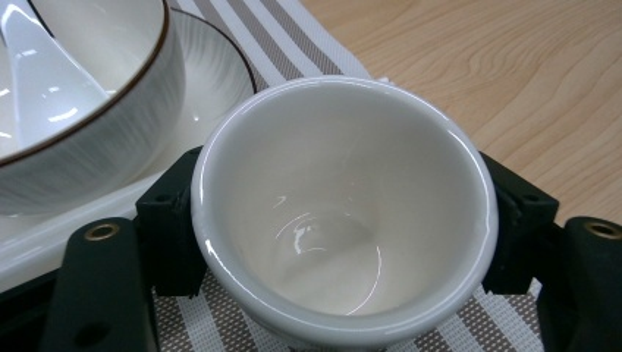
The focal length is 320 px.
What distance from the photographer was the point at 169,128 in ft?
0.43

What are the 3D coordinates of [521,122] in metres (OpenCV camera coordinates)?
(0.125, -0.032, 0.188)

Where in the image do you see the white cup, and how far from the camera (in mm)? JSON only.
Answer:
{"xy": [345, 213], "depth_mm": 129}

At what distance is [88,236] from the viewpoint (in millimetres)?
70

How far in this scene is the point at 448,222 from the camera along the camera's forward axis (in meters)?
0.09

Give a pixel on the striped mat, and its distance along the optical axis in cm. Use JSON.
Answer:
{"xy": [279, 44], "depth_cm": 22.2}

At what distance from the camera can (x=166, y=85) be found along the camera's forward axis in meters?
0.12

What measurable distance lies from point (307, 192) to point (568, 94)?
0.625 feet

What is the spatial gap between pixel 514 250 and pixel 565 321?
1.7cm

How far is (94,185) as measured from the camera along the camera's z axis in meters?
0.11

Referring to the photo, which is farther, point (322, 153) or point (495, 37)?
point (495, 37)

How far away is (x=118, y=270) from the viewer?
0.06m

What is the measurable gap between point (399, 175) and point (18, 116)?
0.527 ft

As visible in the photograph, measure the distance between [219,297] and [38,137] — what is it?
0.335ft

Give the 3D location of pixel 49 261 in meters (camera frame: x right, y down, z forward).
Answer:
(-0.093, 0.030, 0.112)

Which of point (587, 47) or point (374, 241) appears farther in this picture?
point (587, 47)

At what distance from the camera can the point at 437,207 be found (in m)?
0.09

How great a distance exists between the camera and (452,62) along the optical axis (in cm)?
21.4
